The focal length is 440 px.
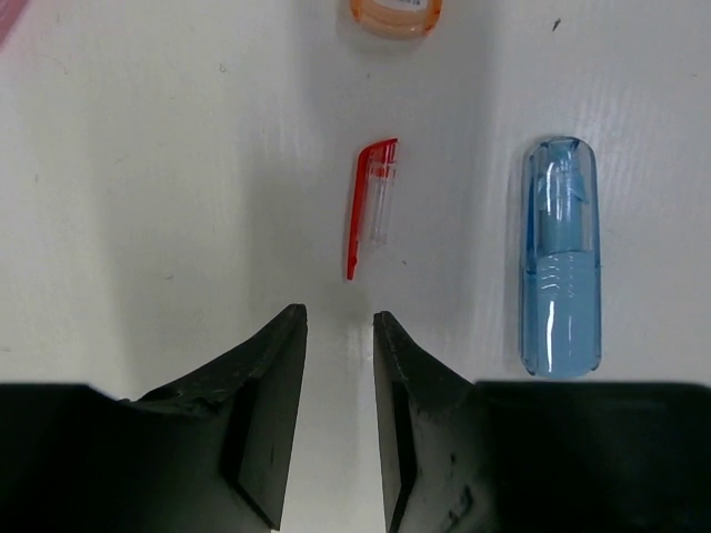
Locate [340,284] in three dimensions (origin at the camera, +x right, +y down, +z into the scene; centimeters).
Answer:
(-0.6, 0.5, 16.5)

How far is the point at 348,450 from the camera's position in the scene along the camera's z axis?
189 millimetres

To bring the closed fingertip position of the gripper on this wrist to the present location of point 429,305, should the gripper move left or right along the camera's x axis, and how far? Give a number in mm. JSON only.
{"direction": "right", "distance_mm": 34}

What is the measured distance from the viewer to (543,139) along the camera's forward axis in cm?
14.5

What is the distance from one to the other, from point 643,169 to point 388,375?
0.120 metres

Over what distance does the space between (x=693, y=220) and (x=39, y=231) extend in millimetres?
239

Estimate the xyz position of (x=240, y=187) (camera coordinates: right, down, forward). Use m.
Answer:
(-0.041, -0.030, 0.155)

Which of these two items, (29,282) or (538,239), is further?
(29,282)

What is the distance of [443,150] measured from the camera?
14.8 cm

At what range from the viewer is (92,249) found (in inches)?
6.51

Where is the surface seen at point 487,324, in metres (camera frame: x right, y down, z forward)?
(0.050, 0.021, 0.167)

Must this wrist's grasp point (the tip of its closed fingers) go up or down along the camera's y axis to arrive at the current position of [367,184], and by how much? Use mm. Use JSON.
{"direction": "up", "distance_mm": 46}

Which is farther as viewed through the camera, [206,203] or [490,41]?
[206,203]

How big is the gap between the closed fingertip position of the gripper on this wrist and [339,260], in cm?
2.4

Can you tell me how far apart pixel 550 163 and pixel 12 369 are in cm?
22.7

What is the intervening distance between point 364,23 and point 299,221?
2.63 inches

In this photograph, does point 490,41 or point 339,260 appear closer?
point 490,41

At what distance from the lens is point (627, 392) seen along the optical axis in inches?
1.34

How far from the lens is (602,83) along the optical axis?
0.139 m

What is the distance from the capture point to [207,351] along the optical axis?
177mm

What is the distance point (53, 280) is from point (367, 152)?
132 millimetres

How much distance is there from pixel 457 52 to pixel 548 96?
0.033 meters

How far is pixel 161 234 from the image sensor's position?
16.2 cm

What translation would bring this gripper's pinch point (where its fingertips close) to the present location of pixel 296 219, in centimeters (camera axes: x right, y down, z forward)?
(-1.5, -3.5, 0.8)

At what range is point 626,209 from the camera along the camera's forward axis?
151 mm
